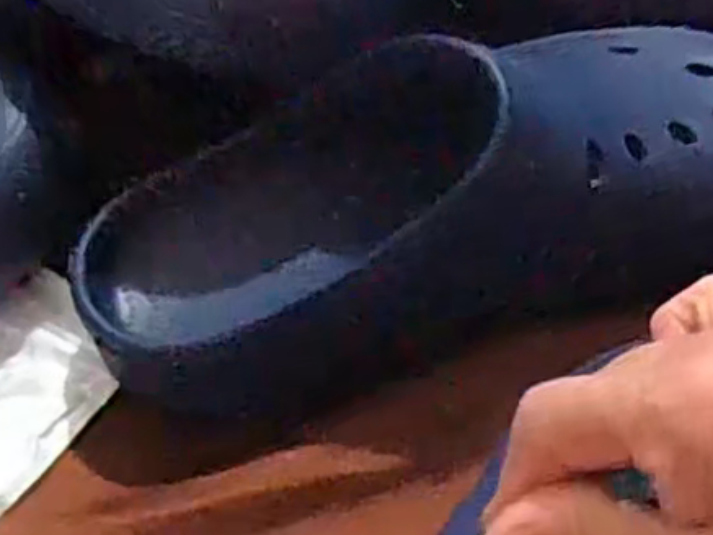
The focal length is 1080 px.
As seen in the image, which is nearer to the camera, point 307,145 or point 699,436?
point 699,436

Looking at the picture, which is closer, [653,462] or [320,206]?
[653,462]

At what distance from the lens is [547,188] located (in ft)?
1.157

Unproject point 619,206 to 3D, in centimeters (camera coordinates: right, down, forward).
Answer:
(8.6, -2.0, 35.0)

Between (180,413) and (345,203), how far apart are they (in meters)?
0.095

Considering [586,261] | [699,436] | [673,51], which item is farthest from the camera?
[673,51]

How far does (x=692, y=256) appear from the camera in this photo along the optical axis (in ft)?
1.197

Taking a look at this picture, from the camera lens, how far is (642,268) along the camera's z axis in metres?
0.357

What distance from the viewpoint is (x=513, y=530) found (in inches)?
10.07

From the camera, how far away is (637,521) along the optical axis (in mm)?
239

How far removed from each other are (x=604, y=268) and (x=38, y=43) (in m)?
0.205

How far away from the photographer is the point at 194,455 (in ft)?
1.285

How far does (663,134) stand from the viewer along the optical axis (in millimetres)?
358

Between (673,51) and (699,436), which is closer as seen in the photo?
(699,436)

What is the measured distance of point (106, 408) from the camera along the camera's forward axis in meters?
0.385

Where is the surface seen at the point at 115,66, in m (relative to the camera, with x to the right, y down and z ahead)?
(-0.081, -0.067, 0.376)

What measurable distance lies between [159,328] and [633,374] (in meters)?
0.182

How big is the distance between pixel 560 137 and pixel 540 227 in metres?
0.031

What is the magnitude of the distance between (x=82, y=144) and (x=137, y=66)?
3.5 centimetres

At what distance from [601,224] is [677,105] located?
0.174ft

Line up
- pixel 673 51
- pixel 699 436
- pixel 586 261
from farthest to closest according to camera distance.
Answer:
pixel 673 51 → pixel 586 261 → pixel 699 436

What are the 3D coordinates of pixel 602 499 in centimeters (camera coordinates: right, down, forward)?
(5.7, 5.4, 24.5)

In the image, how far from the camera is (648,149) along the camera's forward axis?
1.165 feet
